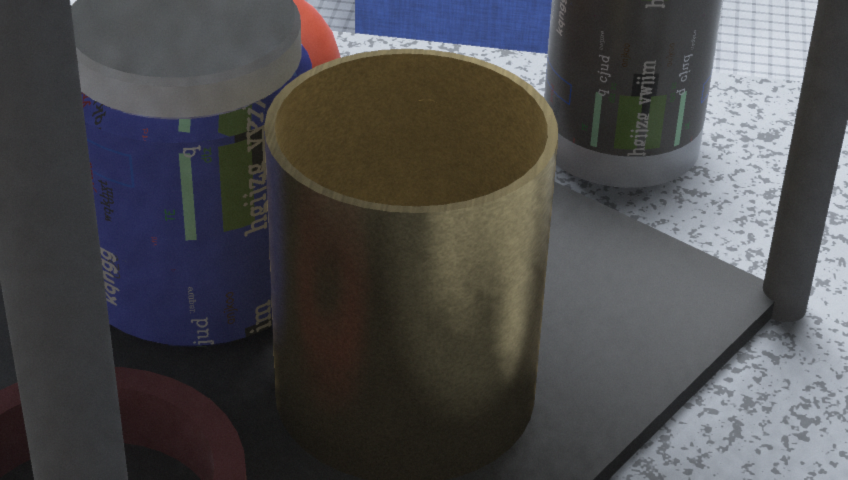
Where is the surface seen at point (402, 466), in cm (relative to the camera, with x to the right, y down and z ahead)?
(-0.7, 7.0, 50.8)

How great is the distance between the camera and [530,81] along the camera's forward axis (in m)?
0.713

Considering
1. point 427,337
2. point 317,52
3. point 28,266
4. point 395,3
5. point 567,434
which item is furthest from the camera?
point 395,3

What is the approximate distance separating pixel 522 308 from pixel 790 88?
0.272m

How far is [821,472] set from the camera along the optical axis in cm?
53.2

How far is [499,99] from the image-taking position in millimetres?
511

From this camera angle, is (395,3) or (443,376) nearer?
(443,376)

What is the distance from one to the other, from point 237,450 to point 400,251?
0.083m

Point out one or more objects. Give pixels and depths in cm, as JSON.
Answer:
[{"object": "jar", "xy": [184, 158], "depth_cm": 50.6}]

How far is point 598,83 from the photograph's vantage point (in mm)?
628

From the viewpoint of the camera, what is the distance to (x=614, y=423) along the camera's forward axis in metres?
0.536

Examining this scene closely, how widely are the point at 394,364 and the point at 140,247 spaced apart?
100 mm

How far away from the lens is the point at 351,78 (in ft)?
1.684

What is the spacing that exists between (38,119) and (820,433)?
1.189 feet

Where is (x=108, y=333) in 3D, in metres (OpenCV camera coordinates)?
(-0.054, 0.016, 0.283)

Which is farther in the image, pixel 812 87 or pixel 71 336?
pixel 812 87

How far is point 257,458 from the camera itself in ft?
1.705

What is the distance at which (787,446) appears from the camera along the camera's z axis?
54.1 centimetres
